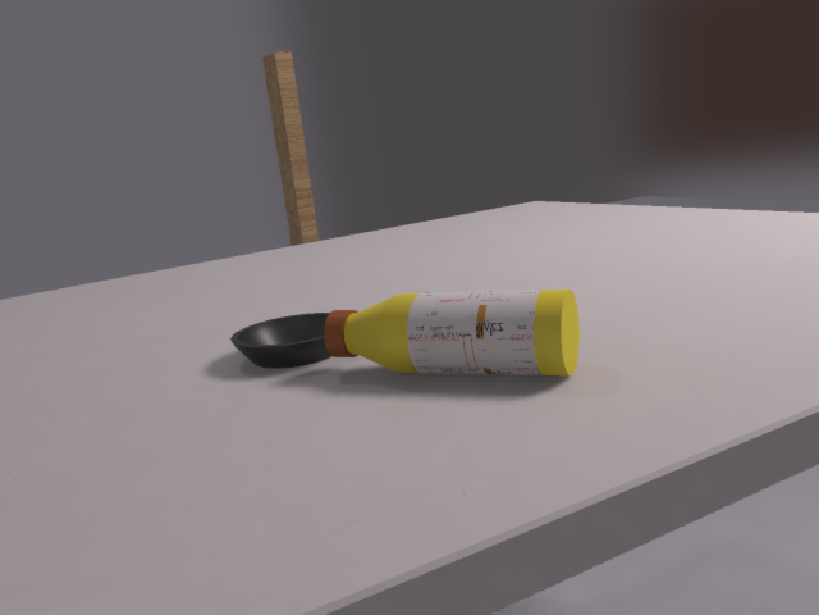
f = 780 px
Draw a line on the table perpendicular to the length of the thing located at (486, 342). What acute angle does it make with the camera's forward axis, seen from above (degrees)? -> Roughly 23 deg.
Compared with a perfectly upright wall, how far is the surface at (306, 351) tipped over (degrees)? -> Roughly 34 deg.
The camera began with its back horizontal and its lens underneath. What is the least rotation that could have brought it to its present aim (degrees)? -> Roughly 77 deg.
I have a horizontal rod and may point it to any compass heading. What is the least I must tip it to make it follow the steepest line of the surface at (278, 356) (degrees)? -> Roughly 55 deg.
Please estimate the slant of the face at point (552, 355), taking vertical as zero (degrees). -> Roughly 15 deg.
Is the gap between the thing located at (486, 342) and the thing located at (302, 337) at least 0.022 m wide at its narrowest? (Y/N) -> N.
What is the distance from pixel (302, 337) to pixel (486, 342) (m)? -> Roughly 0.192 m.
